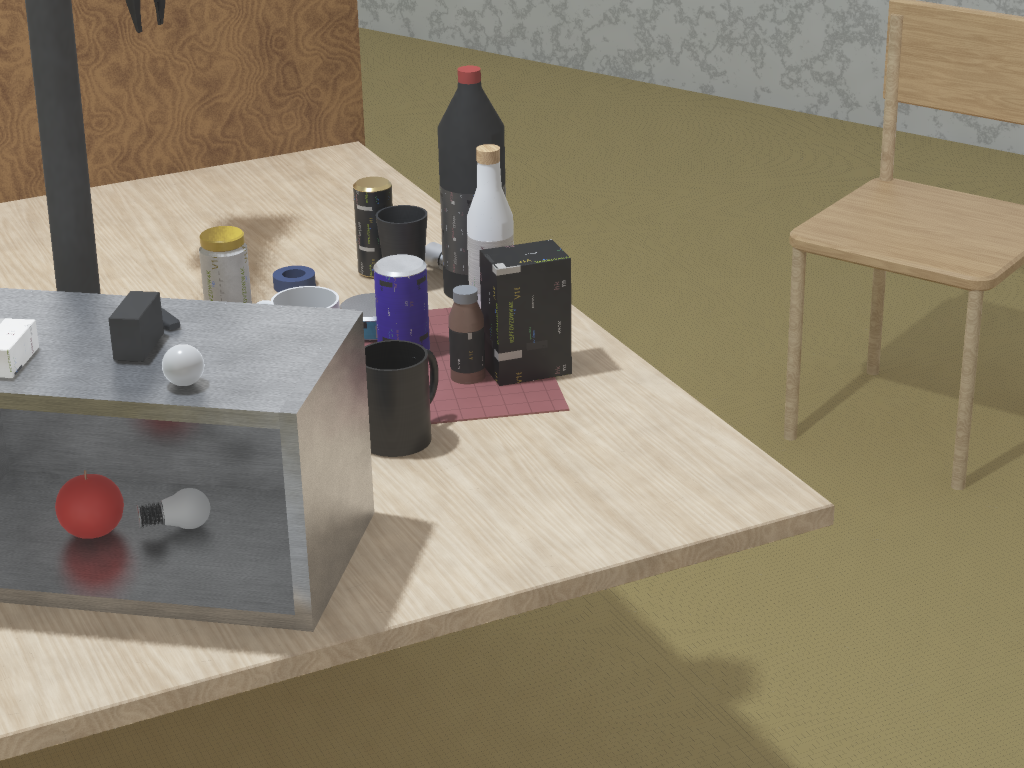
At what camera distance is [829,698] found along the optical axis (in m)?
3.240

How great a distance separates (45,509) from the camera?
2089 mm

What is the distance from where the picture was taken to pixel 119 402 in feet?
5.979

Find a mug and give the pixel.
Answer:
(400, 396)

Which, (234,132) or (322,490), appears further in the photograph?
(234,132)

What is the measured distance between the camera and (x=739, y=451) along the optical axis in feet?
7.260

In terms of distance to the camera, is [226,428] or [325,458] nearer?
[325,458]

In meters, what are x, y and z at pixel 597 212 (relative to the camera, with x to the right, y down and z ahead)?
(0.233, -0.468, 5.284)

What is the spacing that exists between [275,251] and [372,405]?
25.96 inches

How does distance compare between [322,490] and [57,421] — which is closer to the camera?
[322,490]

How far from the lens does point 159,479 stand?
2137 millimetres

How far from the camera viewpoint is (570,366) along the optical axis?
239.2 centimetres

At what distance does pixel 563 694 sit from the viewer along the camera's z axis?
3265mm

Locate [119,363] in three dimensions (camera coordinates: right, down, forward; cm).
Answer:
(-38.4, -2.0, 189.6)

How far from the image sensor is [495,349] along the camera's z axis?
7.744 feet

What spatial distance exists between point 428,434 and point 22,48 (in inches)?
42.84

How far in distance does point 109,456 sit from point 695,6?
4.299 m

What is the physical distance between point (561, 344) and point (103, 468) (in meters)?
0.580

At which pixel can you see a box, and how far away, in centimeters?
(526, 311), 233.9 centimeters
